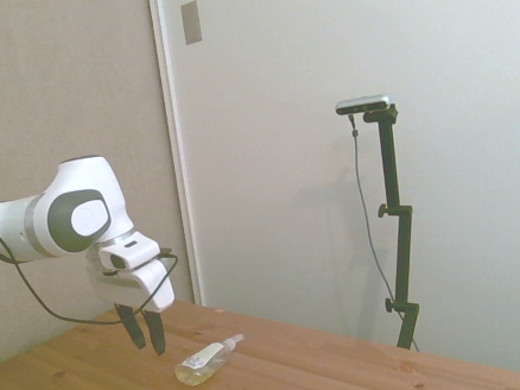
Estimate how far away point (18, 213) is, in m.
0.661
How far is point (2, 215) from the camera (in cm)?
67.8
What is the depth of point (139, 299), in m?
0.748
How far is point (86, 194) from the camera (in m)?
0.665
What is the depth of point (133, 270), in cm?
70.9
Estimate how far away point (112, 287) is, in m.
0.799
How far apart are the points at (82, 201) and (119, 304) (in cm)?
24.2
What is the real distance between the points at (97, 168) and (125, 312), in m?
0.260
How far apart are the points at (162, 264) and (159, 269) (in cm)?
0.9
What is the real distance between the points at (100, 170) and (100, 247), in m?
0.119
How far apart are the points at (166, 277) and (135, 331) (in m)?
0.163
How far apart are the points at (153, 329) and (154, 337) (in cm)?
1.4
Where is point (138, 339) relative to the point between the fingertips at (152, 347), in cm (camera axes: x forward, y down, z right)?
0.8, -1.3, -2.7
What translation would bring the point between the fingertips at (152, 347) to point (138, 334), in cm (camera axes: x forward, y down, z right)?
0.8, -2.2, -2.7
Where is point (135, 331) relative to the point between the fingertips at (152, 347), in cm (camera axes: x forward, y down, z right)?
0.5, -2.9, -3.0
